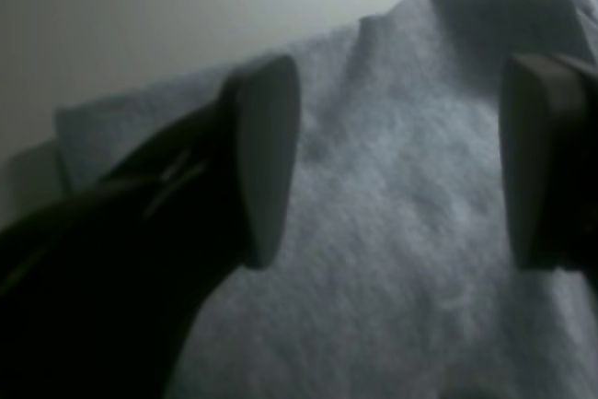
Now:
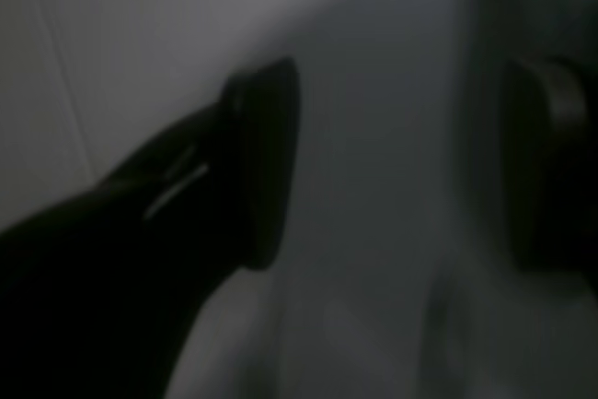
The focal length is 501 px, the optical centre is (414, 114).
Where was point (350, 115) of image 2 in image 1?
hidden
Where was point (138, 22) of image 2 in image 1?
out of view
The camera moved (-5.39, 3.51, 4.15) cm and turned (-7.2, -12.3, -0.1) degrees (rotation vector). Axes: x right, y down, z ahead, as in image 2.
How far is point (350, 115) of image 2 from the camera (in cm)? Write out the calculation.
In image 1: hidden, so can't triangulate
Estimated depth ~ 16.0 cm
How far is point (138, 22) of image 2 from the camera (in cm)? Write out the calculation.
In image 1: out of view, so can't triangulate
Estimated depth ~ 15.9 cm
